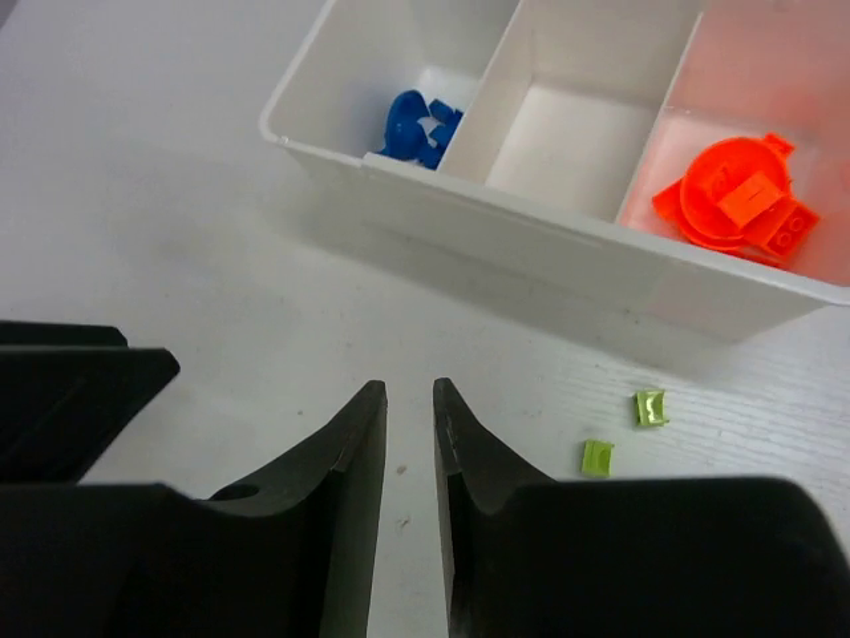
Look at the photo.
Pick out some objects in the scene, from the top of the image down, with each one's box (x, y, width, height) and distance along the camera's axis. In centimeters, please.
- white divided bin: [260, 0, 590, 339], 30.7 cm
- blue plastic part: [388, 90, 42, 32], 31.9 cm
- blue plastic part: [429, 100, 35, 30], 33.0 cm
- blue plastic part: [380, 120, 48, 41], 31.8 cm
- blue plastic part: [430, 125, 26, 25], 31.9 cm
- orange plastic part: [652, 134, 167, 131], 23.8 cm
- blue plastic part: [417, 144, 27, 26], 32.5 cm
- small green block: [635, 389, 34, 38], 24.9 cm
- small green block: [582, 440, 33, 37], 24.7 cm

